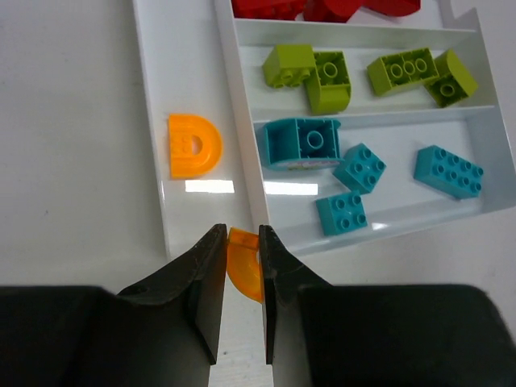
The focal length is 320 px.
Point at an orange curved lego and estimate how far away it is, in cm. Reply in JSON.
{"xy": [185, 126], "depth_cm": 23.6}
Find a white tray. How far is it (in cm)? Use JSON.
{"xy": [397, 125], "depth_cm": 30.8}
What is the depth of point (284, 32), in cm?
25.9
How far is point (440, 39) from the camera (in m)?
0.317
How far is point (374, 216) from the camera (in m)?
0.288
